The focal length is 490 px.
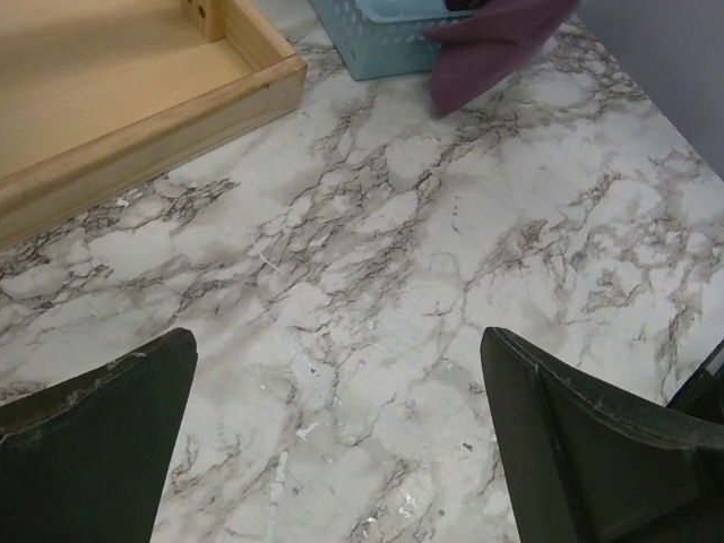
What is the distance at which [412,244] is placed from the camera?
1.454 ft

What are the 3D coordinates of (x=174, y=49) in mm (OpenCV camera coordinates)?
(-170, -202, 445)

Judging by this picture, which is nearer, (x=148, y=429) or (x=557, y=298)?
(x=148, y=429)

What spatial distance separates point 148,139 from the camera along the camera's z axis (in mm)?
354

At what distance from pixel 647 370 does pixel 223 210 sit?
0.420m

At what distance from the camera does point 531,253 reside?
1.577ft

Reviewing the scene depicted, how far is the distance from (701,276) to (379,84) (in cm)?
41.5

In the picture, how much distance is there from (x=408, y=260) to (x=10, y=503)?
14.97 inches

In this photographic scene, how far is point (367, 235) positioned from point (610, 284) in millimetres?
260

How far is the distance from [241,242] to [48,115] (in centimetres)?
18.1

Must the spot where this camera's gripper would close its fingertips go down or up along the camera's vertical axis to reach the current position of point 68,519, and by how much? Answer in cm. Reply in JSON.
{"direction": "down", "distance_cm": 2.2}

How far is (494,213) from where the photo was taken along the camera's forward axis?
1.598 ft

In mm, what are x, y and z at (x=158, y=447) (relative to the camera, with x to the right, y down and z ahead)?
(-50, 43, 119)

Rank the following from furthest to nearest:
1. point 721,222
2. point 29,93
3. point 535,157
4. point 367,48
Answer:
point 721,222 → point 535,157 → point 367,48 → point 29,93

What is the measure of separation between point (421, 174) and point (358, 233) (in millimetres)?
99

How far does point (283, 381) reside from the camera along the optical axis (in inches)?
14.21

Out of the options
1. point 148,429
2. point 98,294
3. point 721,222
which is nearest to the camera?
point 148,429

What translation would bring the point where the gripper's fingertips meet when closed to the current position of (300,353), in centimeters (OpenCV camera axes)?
(-4.0, 4.2, 22.4)

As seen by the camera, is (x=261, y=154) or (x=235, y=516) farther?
(x=261, y=154)

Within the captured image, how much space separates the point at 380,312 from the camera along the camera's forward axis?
40.7 cm

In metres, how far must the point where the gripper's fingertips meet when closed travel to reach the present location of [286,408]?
0.225

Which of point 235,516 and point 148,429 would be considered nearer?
point 148,429

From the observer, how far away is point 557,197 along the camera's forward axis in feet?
1.713

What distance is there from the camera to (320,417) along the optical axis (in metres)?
0.359

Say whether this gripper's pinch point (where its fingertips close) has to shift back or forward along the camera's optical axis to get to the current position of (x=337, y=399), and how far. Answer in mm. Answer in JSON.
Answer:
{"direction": "forward", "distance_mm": 218}

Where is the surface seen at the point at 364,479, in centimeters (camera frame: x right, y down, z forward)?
(0.2, 15.0, 35.1)

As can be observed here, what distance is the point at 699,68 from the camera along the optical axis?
2.070 feet
